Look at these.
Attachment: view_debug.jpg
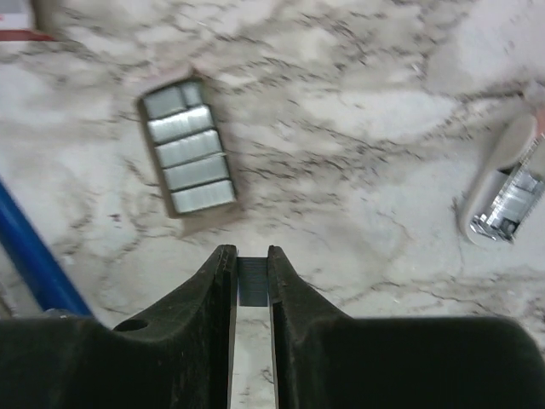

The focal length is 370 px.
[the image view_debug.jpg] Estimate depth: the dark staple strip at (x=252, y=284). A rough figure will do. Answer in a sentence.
The distance between the lens and the dark staple strip at (x=252, y=284) is 15 centimeters.

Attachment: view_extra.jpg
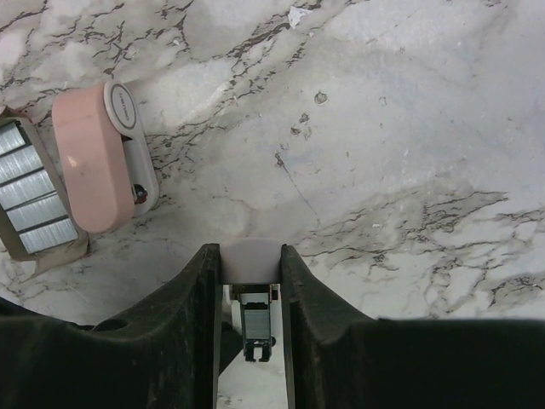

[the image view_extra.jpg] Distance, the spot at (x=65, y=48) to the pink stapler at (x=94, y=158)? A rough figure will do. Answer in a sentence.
The straight-line distance between the spot at (x=65, y=48) and the pink stapler at (x=94, y=158) is 7 centimeters.

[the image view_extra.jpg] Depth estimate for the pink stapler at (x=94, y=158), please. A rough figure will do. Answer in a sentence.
The pink stapler at (x=94, y=158) sits 15 centimeters from the camera.

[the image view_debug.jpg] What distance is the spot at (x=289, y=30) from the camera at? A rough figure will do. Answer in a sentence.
From where the picture was taken, the spot at (x=289, y=30) is about 19 centimeters away.

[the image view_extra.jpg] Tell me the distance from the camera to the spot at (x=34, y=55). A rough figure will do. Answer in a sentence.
The estimated depth of the spot at (x=34, y=55) from the camera is 18 centimeters.

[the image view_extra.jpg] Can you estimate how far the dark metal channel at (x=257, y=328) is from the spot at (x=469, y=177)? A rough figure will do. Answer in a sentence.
The spot at (x=469, y=177) and the dark metal channel at (x=257, y=328) are 13 centimeters apart.

